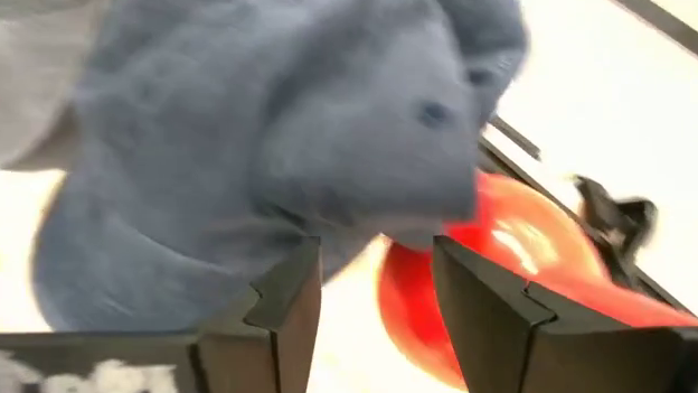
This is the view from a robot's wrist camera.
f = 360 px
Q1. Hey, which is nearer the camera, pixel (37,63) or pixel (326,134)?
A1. pixel (326,134)

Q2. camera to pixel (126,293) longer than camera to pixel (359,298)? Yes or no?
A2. no

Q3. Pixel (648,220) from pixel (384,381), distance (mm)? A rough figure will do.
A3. 279

